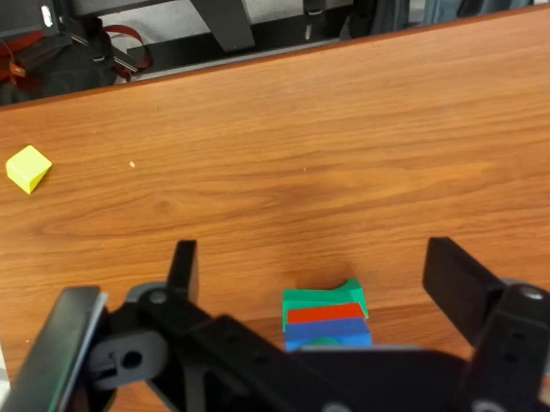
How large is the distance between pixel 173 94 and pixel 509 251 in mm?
342

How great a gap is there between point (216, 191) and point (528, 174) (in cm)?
28.2

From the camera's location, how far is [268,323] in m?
0.422

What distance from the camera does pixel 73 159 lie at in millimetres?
400

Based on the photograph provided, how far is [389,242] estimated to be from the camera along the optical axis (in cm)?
40.6

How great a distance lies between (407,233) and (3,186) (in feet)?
1.313

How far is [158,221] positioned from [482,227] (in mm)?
304

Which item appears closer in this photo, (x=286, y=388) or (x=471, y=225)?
(x=286, y=388)

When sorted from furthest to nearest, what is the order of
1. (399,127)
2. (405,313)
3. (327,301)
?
(405,313) → (399,127) → (327,301)

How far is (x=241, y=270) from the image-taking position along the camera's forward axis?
0.414 m

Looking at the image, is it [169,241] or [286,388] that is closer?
[286,388]

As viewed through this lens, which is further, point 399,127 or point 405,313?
point 405,313

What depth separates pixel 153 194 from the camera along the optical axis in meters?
0.404

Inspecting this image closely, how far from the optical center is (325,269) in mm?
412

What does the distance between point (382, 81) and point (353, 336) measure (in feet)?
0.735

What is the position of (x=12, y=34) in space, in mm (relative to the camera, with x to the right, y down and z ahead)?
(-285, -187, 437)

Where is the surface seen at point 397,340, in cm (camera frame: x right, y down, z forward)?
(11.8, 13.1, 42.0)

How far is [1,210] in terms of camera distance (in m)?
0.410

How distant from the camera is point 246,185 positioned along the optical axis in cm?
40.1

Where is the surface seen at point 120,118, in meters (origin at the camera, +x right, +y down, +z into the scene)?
(-0.148, -0.084, 0.393)

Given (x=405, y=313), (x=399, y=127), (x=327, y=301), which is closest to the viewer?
(x=327, y=301)

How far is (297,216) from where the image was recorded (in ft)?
1.327

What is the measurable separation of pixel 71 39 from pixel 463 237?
0.435 meters
